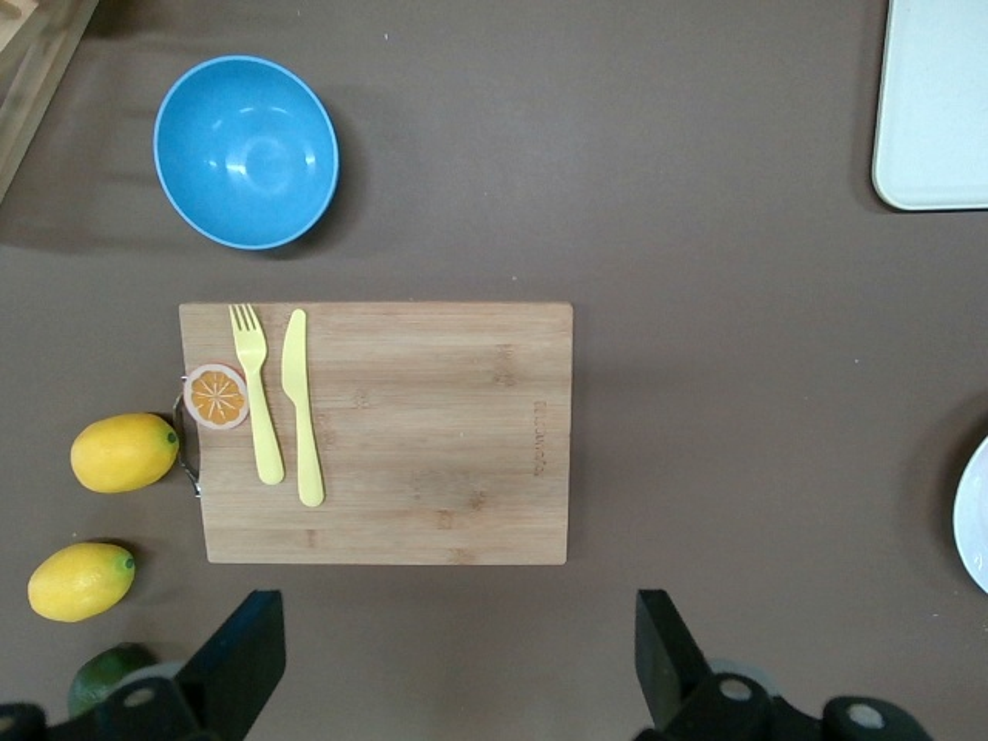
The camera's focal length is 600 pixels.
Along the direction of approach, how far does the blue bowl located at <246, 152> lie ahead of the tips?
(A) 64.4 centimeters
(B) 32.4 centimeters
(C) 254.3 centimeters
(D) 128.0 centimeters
B
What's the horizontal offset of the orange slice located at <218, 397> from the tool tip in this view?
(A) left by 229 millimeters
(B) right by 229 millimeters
A
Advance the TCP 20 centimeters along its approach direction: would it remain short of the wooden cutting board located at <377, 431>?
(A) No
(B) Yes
B
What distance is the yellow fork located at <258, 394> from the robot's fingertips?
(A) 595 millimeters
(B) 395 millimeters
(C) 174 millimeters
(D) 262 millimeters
B
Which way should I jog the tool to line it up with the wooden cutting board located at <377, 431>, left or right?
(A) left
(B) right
A
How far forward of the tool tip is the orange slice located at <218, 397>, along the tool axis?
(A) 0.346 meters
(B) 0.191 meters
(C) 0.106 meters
A
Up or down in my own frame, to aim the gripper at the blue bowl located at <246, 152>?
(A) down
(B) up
B
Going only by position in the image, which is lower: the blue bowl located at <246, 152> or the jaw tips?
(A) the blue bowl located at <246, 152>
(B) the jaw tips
B
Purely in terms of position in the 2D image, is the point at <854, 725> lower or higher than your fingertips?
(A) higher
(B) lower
B
